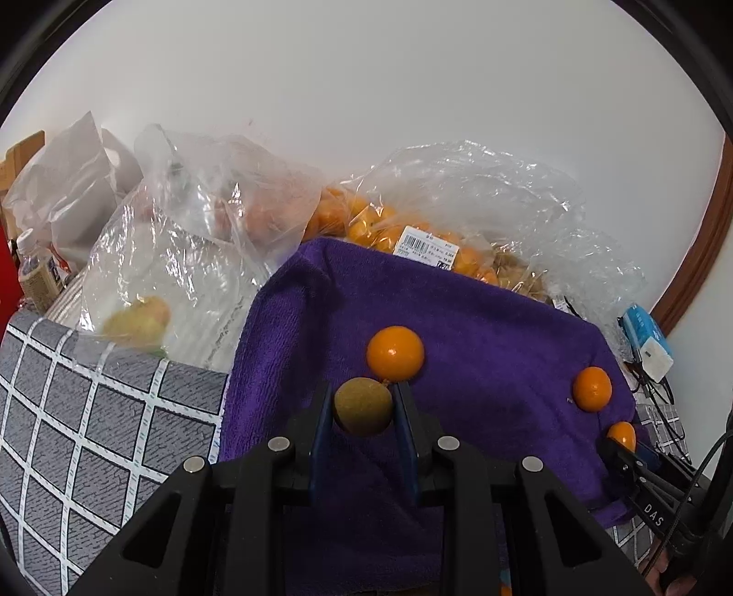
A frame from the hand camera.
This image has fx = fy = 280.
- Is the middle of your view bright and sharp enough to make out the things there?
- Yes, the middle of the view is lit well enough and reasonably sharp.
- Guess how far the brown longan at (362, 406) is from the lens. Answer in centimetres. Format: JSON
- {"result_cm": 10.3}
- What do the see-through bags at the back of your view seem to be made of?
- Clear thin plastic
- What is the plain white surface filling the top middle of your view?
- Wall
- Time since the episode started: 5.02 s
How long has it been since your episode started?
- It has been 5.02 s since the episode started.
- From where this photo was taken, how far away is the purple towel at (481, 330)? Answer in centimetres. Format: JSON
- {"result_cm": 22.8}
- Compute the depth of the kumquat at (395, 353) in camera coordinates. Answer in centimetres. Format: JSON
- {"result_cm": 15.5}
